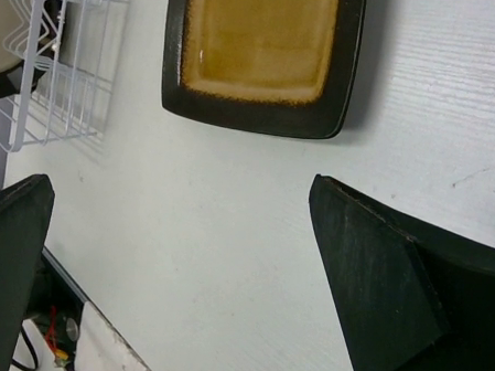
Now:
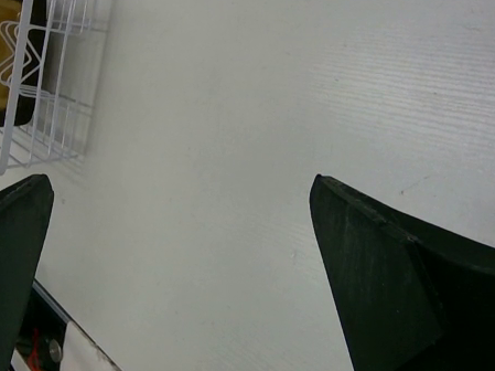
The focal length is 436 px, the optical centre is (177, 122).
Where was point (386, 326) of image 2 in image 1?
on the gripper
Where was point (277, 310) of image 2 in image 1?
[303, 306]
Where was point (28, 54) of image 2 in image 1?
[44, 25]
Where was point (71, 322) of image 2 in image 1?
[88, 302]
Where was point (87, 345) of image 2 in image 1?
[104, 326]
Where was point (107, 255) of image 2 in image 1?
[125, 237]
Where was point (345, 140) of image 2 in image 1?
[388, 124]
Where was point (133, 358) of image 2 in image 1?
[150, 343]
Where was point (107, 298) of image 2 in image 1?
[124, 280]
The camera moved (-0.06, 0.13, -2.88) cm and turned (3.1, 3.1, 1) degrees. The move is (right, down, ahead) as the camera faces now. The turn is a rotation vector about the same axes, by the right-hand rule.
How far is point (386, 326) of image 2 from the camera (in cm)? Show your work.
Match in image 1: it moves with the camera, so can't triangulate
Depth by eye ≈ 9.3 cm
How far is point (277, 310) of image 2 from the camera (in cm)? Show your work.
Match in image 1: (303, 306)
Lens distortion: small
Without the rotation = (303, 306) rotated by (-3.1, -3.1, -1) degrees = (284, 329)
Disparity in y = 329 − 310 = 19 px
Pixels from centre = 329 − 122 = 207 px
Depth = (focal length × move down − pixels from centre × move ahead) ÷ disparity = (436 × 0.13 − 207 × (-2.88)) ÷ 19 = (56.68 − (-596.16)) ÷ 19 = 652.84 ÷ 19 = 34.4 cm
